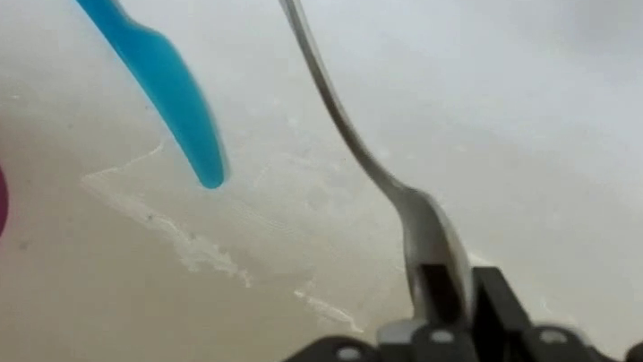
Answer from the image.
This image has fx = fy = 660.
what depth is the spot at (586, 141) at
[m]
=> Around 0.279 m
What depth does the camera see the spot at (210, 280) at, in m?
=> Around 0.328 m
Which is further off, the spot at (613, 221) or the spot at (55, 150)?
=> The spot at (55, 150)
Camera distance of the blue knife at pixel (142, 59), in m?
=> Around 0.309 m
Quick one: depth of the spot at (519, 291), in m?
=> Around 0.300 m
